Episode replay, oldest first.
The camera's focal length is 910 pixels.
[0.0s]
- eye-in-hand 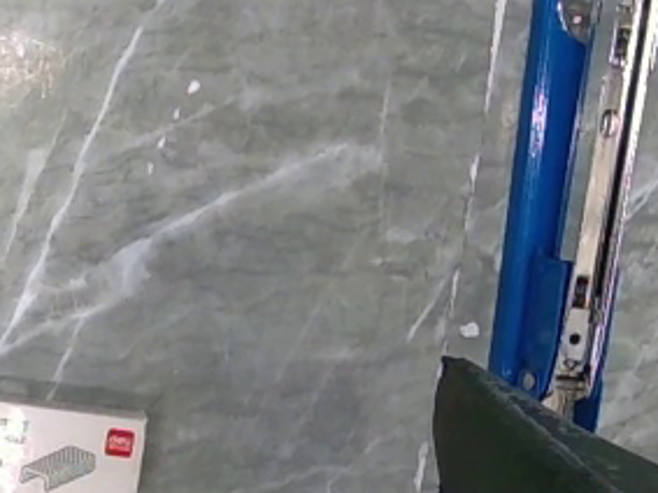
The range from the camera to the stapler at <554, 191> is 0.318 m.
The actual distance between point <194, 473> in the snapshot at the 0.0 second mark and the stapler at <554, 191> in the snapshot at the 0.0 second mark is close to 0.155 m.
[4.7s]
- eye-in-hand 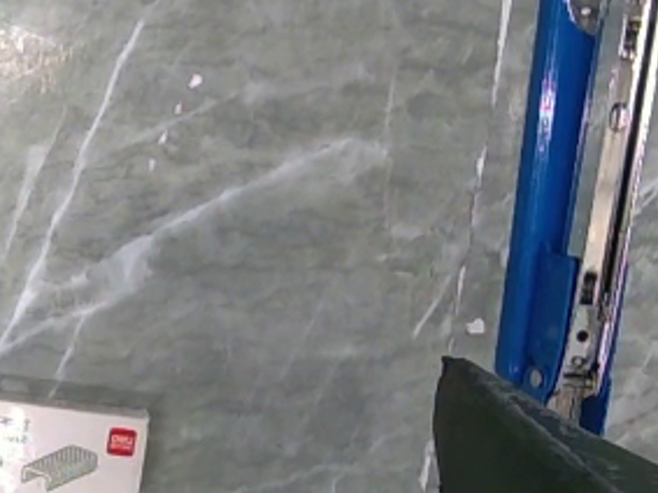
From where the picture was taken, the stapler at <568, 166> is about 0.314 m away.
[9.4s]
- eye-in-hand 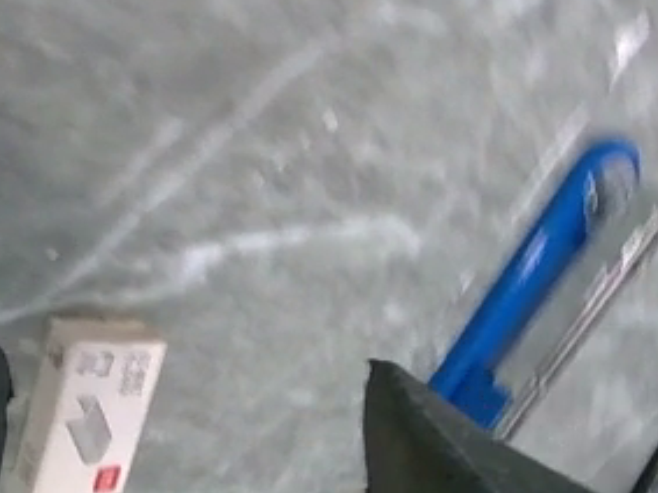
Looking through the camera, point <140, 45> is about 0.237 m away.
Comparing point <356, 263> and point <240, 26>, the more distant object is point <356, 263>.
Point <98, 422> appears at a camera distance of 0.256 m.
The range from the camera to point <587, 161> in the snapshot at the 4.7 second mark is 0.306 m.
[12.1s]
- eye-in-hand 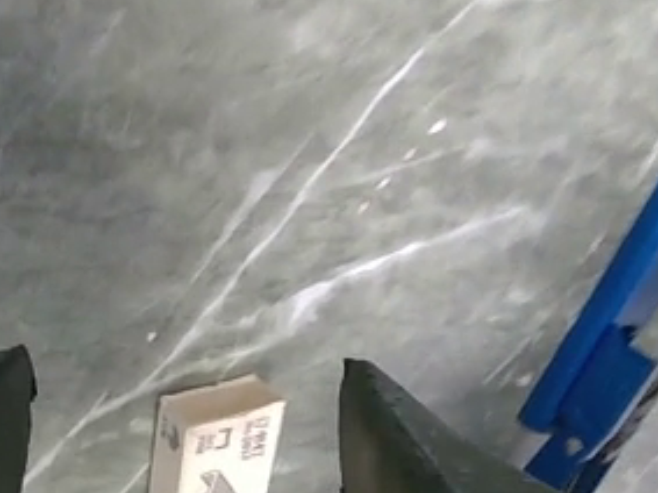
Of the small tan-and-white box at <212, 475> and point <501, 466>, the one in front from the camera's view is point <501, 466>.
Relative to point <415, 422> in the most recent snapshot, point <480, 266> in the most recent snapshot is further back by 0.180 m.
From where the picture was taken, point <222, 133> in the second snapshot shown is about 0.293 m away.
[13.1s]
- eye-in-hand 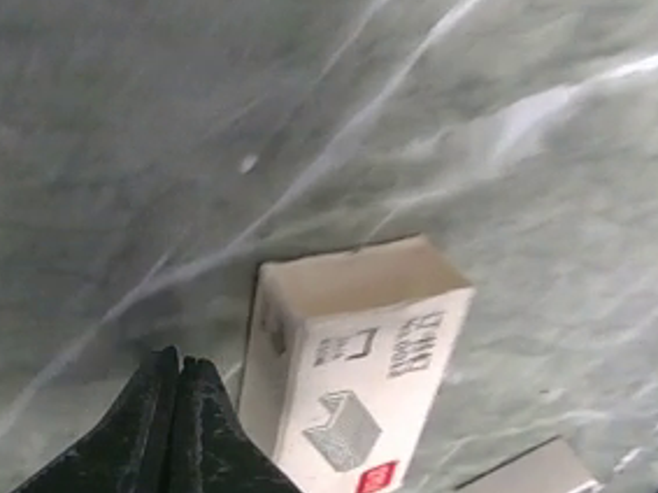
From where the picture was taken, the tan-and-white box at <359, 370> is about 0.149 m away.
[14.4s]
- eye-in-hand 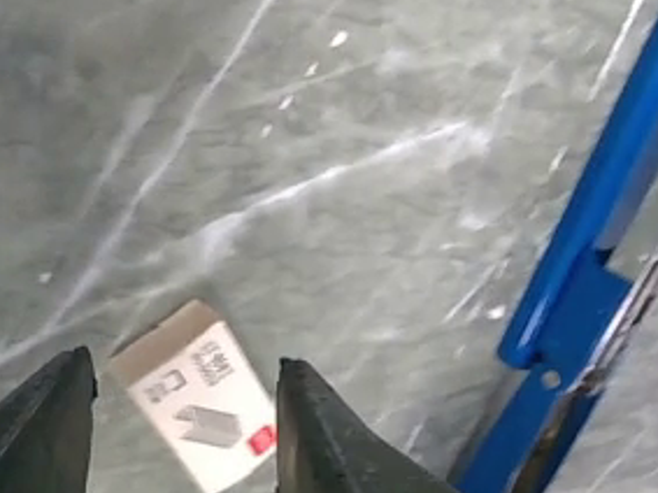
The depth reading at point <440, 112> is 0.266 m.
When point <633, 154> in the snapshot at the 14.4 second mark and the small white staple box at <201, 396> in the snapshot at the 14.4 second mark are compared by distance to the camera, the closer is the small white staple box at <201, 396> in the snapshot at the 14.4 second mark.
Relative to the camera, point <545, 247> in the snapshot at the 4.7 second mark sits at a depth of 0.315 m.
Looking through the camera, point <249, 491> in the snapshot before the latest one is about 0.088 m away.
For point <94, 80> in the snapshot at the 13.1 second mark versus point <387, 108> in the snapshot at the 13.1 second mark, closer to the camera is point <94, 80> in the snapshot at the 13.1 second mark.
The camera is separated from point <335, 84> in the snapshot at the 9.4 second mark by 0.280 m.
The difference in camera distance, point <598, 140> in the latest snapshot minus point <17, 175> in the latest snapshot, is 0.108 m.
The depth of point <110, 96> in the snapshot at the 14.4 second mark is 0.207 m.
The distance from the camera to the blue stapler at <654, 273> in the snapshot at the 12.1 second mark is 0.334 m.
